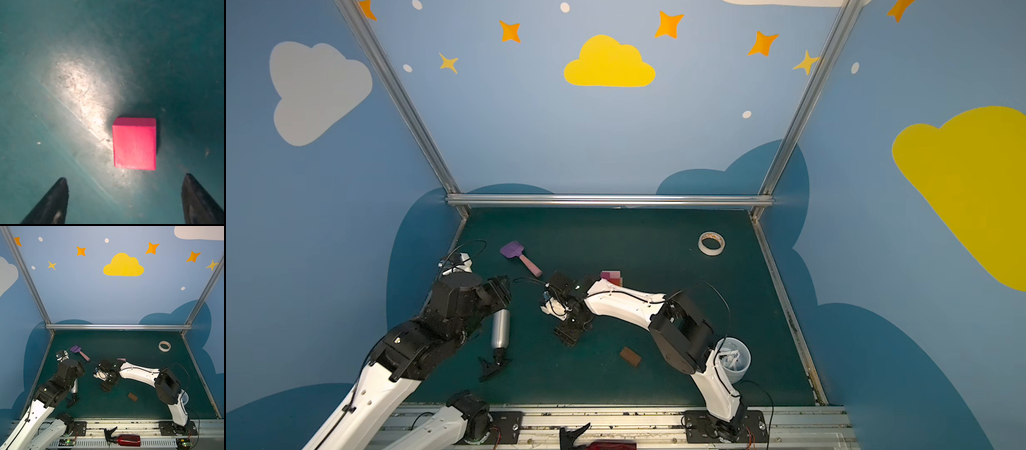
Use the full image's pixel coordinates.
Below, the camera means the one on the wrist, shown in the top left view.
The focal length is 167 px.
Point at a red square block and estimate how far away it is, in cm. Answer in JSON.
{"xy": [134, 143], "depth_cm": 11.4}
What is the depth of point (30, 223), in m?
0.064
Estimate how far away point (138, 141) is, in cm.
11.3
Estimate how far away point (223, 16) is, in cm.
10.3
